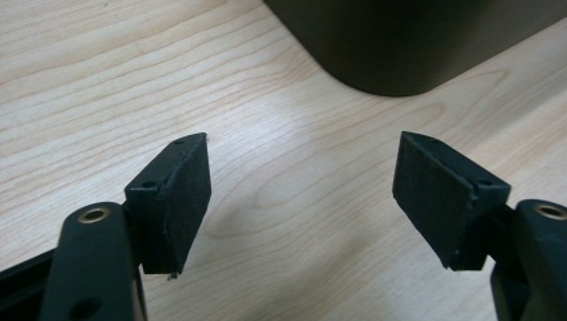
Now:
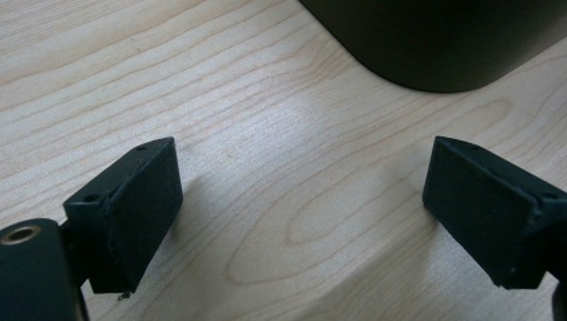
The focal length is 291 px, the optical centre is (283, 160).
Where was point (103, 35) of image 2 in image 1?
[112, 38]
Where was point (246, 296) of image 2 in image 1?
[219, 246]
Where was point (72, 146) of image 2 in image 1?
[83, 126]
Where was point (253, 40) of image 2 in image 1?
[238, 48]
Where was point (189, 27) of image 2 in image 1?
[185, 35]
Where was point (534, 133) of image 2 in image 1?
[460, 130]
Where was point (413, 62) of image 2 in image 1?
[364, 69]
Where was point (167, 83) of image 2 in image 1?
[165, 80]
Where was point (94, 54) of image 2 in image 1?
[104, 53]
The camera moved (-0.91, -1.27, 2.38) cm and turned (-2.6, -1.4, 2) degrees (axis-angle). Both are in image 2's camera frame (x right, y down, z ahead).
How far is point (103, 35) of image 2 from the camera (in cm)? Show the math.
In image 1: (112, 38)
Lens distortion: small
With the camera's turn undone = (112, 38) rotated by (2.6, 1.4, -2) degrees = (114, 30)
Disparity in x = 114 − 103 = 11 px
Pixels from centre = 114 − 283 = -169 px
Depth = (focal length × move right − pixels from centre × move ahead) / disparity = (291 × (-0.91) − (-169) × 2.38) / 11 = (-264.81 − (-402.22)) / 11 = 137.41 / 11 = 12.5 cm
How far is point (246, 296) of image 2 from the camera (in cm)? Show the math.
In image 1: (219, 246)
Lens distortion: small
With the camera's turn undone = (219, 246) rotated by (2.6, 1.4, -2) degrees = (230, 233)
Disparity in y = 233 − 296 = -63 px
Pixels from centre = 233 − 160 = 73 px
Depth = (focal length × move down − pixels from centre × move ahead) / disparity = (291 × (-1.27) − 73 × 2.38) / (-63) = (-369.57 − 173.74) / (-63) = -543.31 / (-63) = 8.6 cm
